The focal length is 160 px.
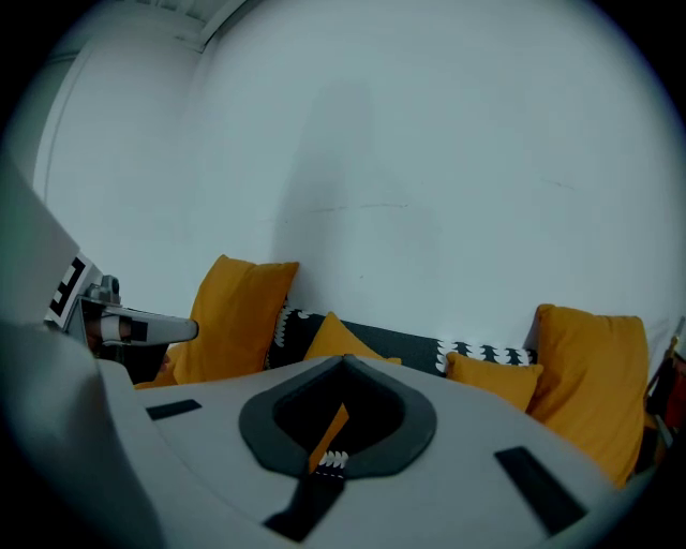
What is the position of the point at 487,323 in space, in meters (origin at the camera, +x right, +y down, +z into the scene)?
(0.309, 0.104, 0.283)

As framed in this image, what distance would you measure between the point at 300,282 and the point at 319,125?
0.425 meters

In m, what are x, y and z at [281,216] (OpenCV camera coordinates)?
(-0.185, -0.172, 0.434)

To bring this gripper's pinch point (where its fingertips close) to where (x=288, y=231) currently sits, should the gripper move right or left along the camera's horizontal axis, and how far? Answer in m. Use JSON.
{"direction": "left", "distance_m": 0.154}

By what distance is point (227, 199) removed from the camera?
1.709 feet

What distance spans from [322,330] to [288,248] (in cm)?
25.2

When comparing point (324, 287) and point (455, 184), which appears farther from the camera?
point (324, 287)

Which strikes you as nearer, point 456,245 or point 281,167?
point 456,245

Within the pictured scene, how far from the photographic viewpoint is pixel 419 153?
25.9 cm

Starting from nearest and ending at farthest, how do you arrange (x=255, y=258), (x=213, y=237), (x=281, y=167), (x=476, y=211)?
(x=476, y=211) < (x=281, y=167) < (x=255, y=258) < (x=213, y=237)

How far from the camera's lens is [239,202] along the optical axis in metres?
0.495

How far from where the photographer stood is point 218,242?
605mm

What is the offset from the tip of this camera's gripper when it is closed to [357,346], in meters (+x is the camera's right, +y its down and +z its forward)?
(0.030, 0.088, 0.200)

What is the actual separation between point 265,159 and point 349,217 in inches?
13.62

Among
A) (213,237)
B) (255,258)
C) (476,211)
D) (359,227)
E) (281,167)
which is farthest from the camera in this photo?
(213,237)

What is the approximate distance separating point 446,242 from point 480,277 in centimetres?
10.0

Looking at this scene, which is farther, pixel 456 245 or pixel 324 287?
pixel 324 287

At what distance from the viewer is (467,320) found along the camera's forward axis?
301 mm

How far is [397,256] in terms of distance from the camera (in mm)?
335

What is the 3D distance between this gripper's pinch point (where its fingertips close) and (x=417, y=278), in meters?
0.277

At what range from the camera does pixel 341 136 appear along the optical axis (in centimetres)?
30.8

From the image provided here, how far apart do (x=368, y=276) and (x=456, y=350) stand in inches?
10.34

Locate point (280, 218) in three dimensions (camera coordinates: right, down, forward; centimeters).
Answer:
(-18.9, -16.7, 43.7)

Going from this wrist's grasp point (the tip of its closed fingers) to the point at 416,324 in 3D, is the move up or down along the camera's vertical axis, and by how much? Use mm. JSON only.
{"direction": "down", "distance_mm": 60}

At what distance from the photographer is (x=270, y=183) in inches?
16.59

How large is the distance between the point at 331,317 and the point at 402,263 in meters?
0.199

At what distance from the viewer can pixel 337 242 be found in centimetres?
38.5
